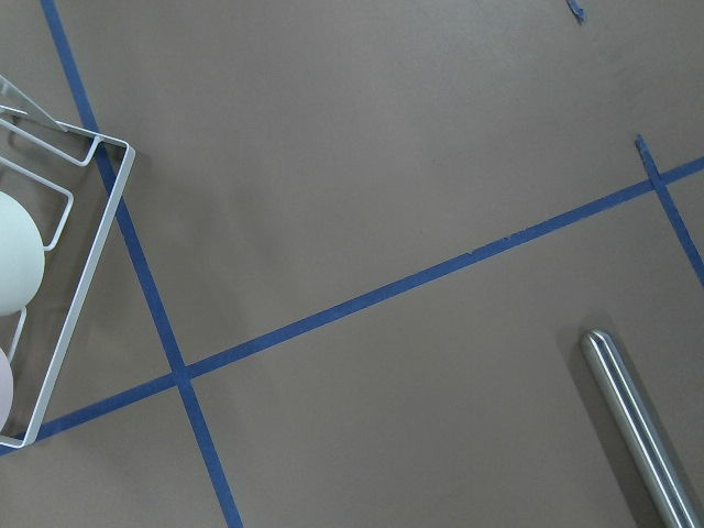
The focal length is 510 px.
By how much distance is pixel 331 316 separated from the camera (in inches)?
15.09

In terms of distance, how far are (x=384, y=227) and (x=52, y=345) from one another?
0.258m

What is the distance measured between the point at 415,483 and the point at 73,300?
27.8cm

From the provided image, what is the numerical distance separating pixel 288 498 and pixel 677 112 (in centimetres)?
43.3

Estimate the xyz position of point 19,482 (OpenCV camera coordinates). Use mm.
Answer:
(-233, 151, 356)

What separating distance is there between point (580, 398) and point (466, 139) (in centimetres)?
21.8

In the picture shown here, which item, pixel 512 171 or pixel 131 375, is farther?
pixel 512 171

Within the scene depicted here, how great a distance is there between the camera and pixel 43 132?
0.388m

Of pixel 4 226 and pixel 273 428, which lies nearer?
pixel 4 226

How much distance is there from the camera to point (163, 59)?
403mm

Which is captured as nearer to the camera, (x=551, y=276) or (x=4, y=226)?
(x=4, y=226)

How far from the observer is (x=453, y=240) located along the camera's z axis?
15.61 inches

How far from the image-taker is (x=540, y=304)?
0.393m

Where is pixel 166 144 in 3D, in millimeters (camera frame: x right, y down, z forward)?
(-143, -94, 394)

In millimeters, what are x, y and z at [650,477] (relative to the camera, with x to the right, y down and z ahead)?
(215, 152, 368)

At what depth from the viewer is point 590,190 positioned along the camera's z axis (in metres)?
0.408

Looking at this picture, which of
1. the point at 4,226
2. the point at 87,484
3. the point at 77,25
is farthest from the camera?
the point at 77,25

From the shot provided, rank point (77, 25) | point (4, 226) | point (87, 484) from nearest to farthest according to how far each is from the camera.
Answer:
point (4, 226) → point (87, 484) → point (77, 25)

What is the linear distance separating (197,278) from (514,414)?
0.842ft

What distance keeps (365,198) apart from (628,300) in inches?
8.64

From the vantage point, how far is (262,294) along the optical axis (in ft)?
1.255

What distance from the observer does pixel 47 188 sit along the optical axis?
383mm

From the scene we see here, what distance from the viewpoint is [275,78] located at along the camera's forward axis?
15.98 inches
